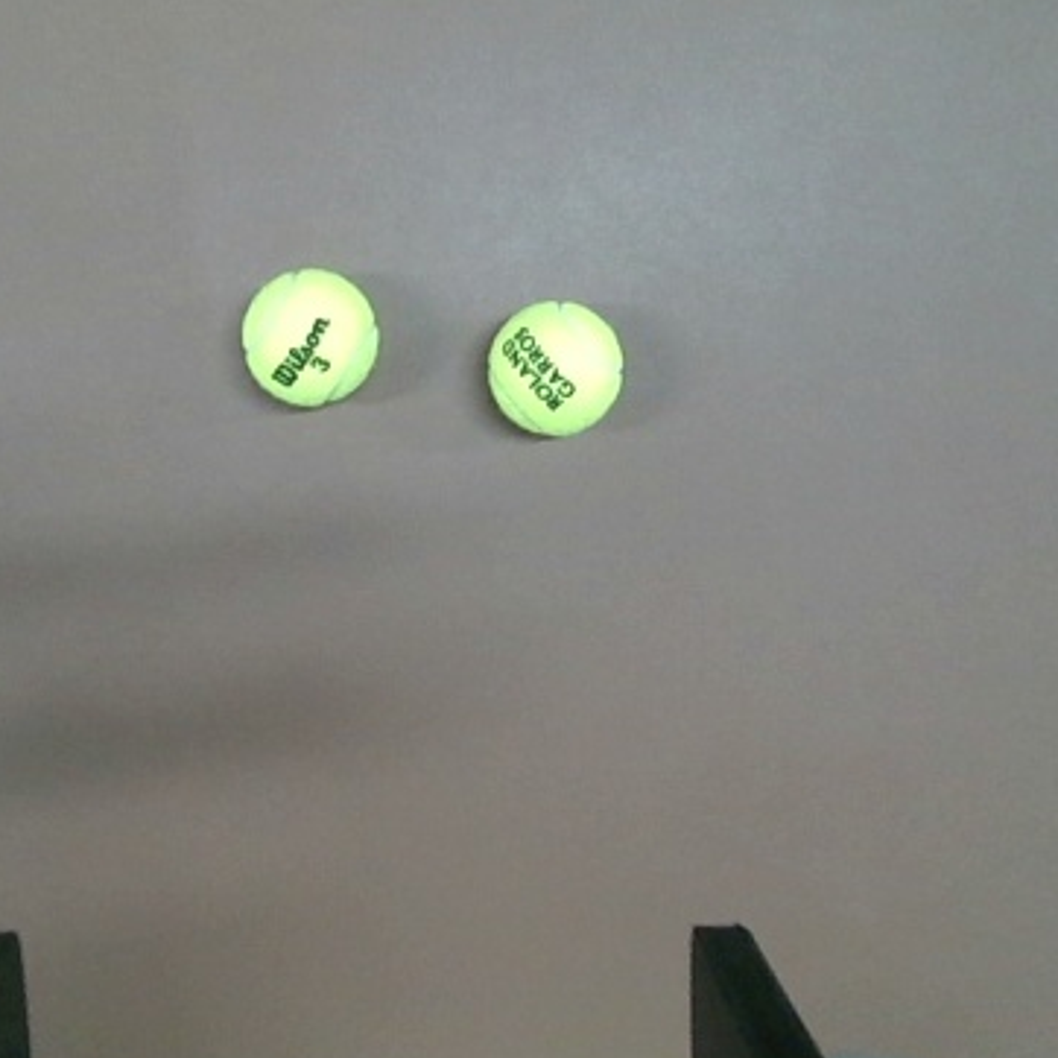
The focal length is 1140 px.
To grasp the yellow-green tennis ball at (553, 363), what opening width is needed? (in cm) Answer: 6.5 centimetres
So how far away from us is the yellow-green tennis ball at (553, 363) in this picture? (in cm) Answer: 55.2 centimetres
